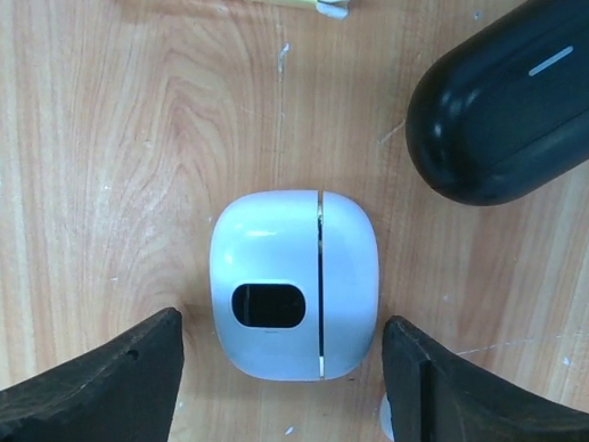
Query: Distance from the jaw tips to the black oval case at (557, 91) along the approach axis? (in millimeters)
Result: around 15 mm
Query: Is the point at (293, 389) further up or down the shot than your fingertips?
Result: down
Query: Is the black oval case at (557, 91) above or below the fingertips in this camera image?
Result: above
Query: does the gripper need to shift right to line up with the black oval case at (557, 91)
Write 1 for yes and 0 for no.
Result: 1
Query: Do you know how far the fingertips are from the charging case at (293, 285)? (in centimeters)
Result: around 2.0 cm
